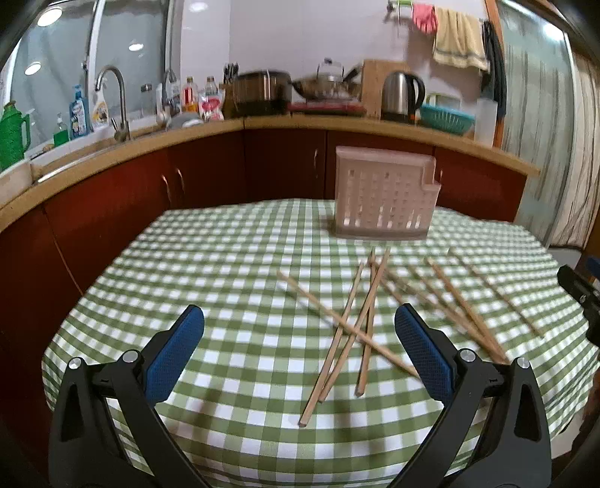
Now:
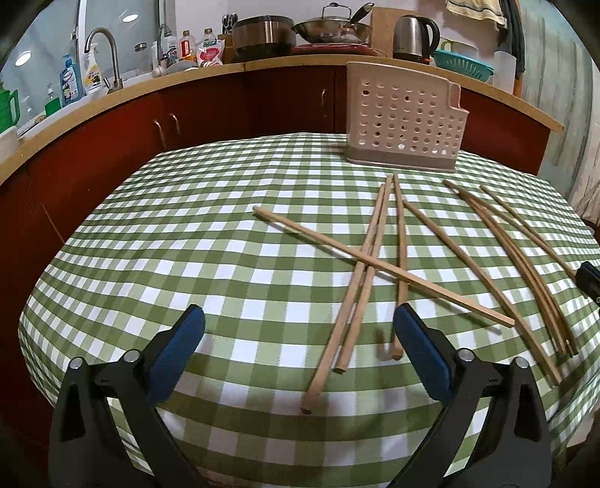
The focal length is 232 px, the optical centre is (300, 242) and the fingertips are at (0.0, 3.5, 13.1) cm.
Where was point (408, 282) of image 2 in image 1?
[371, 346]
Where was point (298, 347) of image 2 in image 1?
[297, 388]
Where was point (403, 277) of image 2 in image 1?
[368, 343]
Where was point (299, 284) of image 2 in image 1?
[296, 346]
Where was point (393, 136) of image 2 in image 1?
[373, 215]
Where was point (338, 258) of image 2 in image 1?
[323, 327]
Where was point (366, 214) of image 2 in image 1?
[346, 290]
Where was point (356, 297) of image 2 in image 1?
[336, 354]
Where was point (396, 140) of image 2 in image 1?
[375, 218]
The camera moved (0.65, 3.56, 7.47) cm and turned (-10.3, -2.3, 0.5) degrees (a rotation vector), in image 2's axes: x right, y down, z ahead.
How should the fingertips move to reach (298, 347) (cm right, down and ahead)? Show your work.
Match in image 1: (297, 388)
Lens distortion: too large to triangulate
Estimated depth ≈ 12.6 cm
Right of the camera ≈ -0.1 cm
Down from the camera ≈ 6.2 cm
Offset = (right, down, depth) - fingertips = (-0.1, 6.2, 12.6) - (0.0, 3.5, 13.1) = (-0.1, 2.7, -0.5) cm
Between the fingers? no
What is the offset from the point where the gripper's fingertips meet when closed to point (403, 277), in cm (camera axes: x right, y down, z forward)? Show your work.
Match in image 1: (368, 343)
Lens distortion: noticeable, but triangulation still works here
Without the rotation = (368, 343) rotated by (10.3, 2.3, -0.5) degrees = (375, 297)
Parallax in x = 375 - 403 = -28 px
Pixels from centre = 375 - 300 = 75 px
Depth = (focal length × move right - pixels from centre × move ahead) / parallax = (232 × 0.65 - 75 × 7.47) / (-28) = (150.8 - 560.25) / (-28) = -409.45 / (-28) = 14.6 cm
Right of the camera ≈ 7.0 cm
Down from the camera ≈ 2.4 cm
Offset = (right, down, depth) - fingertips = (7.0, 2.4, 14.6) - (0.0, 3.5, 13.1) = (7.0, -1.1, 1.5) cm
Between the fingers? no
